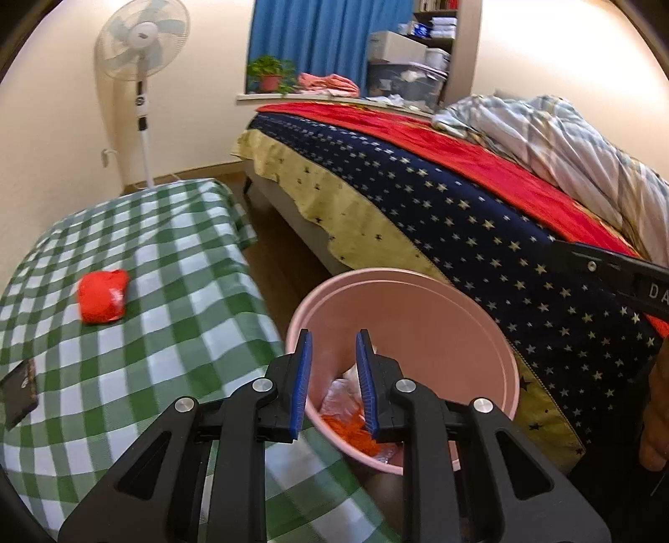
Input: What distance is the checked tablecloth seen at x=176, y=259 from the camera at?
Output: 0.27 m.
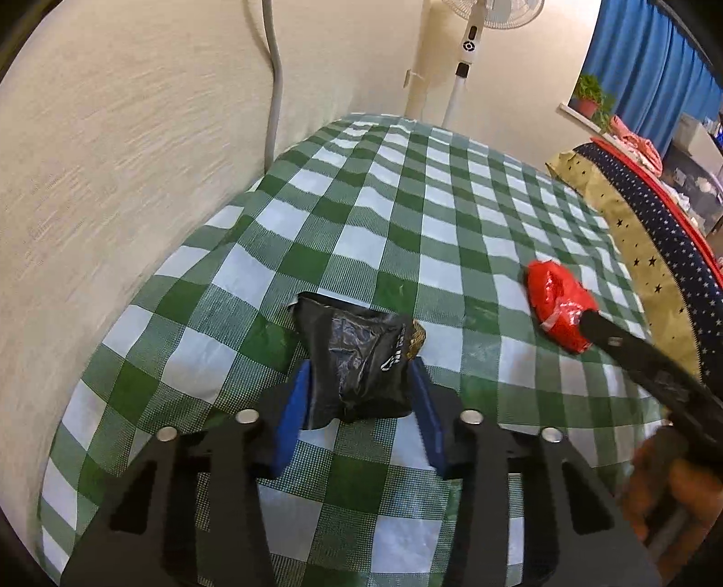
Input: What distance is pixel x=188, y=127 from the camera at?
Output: 0.13 m.
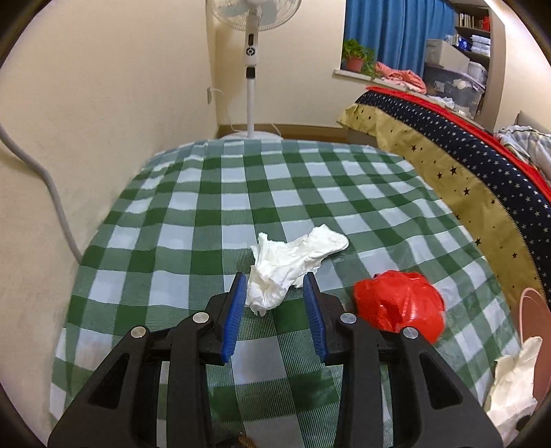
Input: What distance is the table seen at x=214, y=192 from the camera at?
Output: 0.25 m.
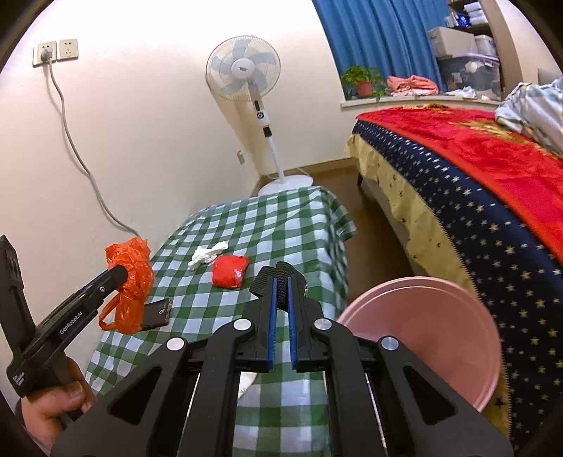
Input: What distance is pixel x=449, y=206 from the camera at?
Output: 0.28 m.
